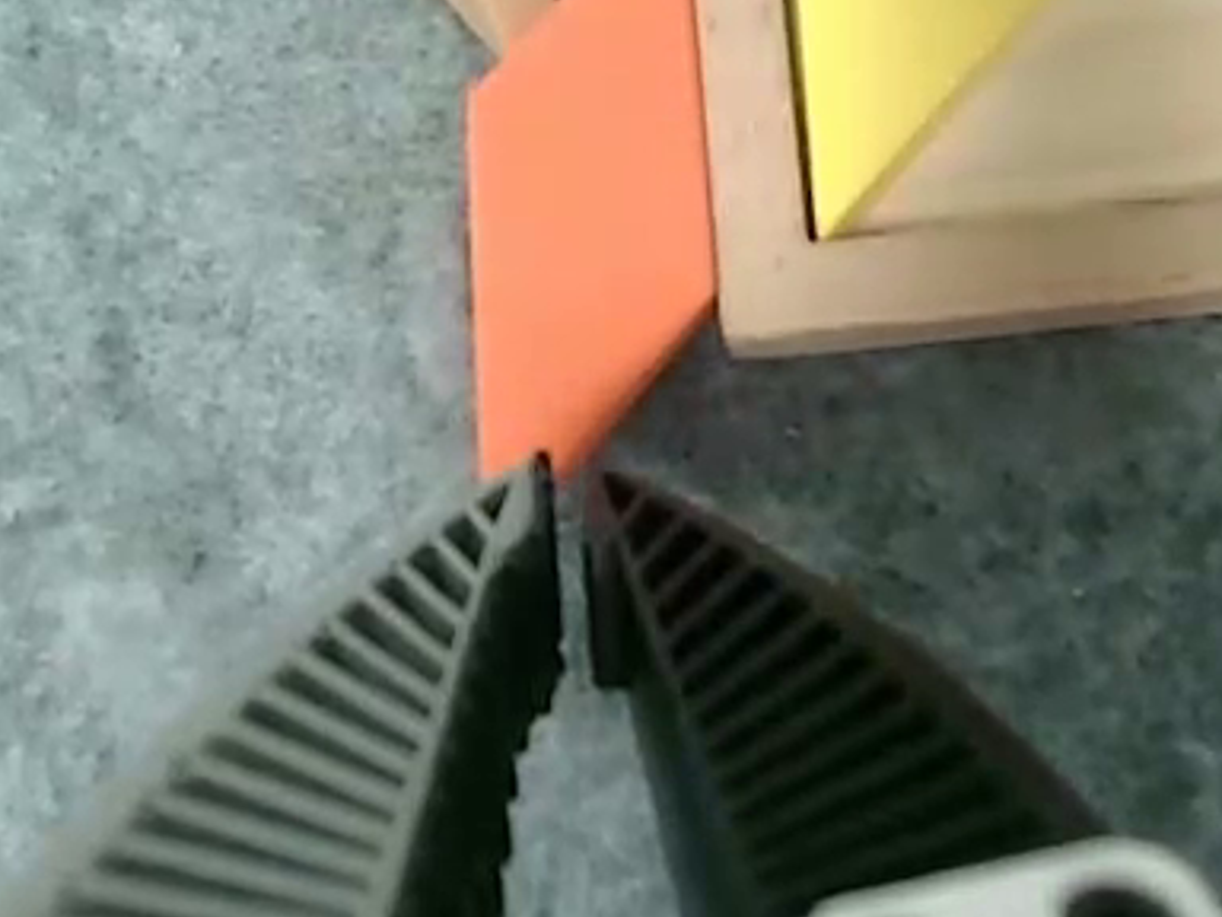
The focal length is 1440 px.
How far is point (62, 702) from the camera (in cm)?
14.3
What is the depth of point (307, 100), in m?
0.156
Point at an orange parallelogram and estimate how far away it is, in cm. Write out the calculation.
Location: (596, 189)
Endpoints: (469, 199), (707, 190)
Span in the image = sqrt((707 - 469)^2 + (199 - 190)^2) = 238 px
Actual span ≈ 2.3 cm
Distance from the camera = focal length * actual span / span in the image = 1440 * 2.3 / 238 = 13.9 cm
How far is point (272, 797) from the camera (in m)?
0.087
